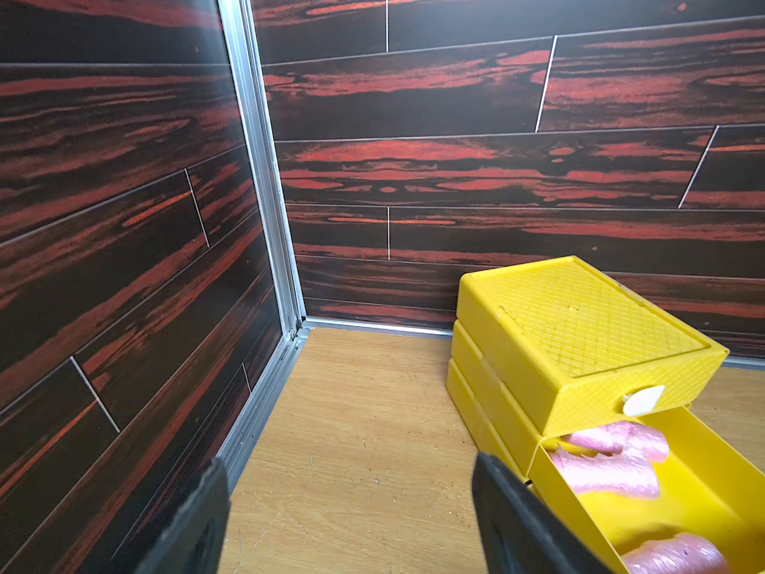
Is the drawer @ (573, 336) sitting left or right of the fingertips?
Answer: Right.
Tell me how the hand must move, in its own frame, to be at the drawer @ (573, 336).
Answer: Right 243 mm, down 111 mm, forward 225 mm.
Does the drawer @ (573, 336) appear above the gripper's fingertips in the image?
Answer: Yes.
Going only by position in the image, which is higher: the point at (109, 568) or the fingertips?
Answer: The fingertips.
